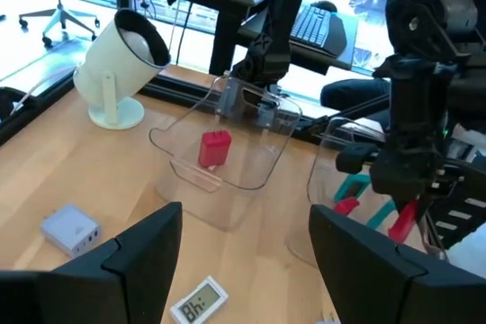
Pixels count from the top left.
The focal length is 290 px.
Suppose a check flags an error unless the small white plug-in charger block at [69, 229] sits left of the gripper from the camera's view. Would the check pass?
=> yes
After rotating the image 360 degrees, does the red block at [216, 139] appear to the left of the small white plug-in charger block at [69, 229]?
=> no
